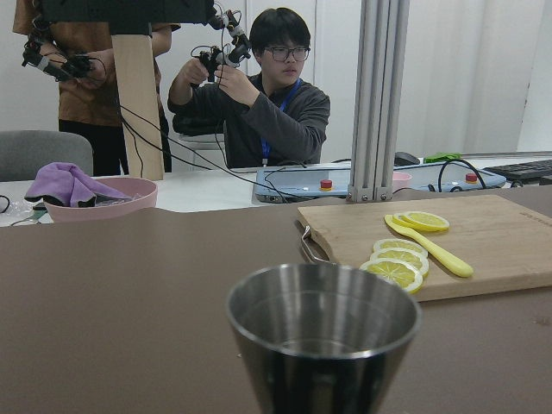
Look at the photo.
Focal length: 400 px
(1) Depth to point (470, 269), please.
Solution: 15.3in
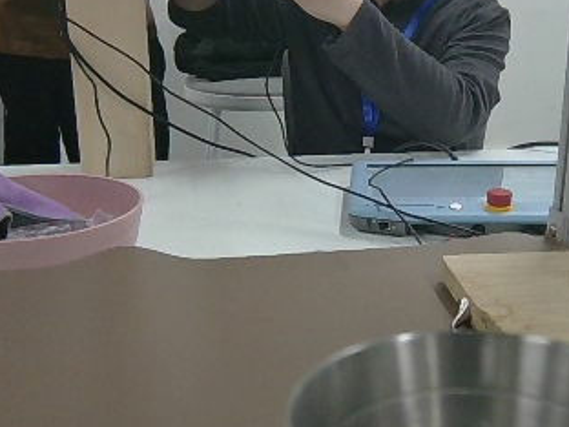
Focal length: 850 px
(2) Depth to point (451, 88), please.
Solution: 49.5in
